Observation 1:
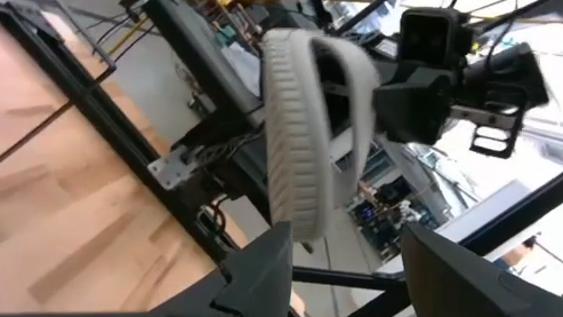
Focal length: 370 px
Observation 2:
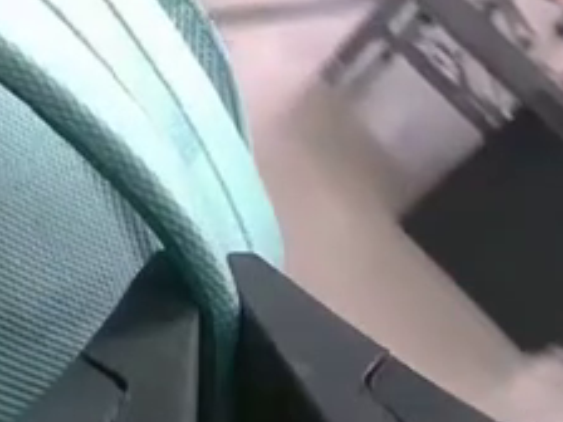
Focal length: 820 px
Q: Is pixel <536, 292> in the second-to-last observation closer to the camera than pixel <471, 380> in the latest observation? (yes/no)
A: Yes
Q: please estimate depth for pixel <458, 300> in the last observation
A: Roughly 261.1 cm
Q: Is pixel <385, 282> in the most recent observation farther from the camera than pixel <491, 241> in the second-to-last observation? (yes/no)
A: Yes
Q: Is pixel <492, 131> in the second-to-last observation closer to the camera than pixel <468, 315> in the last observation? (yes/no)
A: Yes
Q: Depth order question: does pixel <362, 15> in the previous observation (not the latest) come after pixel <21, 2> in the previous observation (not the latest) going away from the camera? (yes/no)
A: Yes
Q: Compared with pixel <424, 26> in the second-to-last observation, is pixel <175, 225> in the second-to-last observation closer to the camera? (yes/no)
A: No
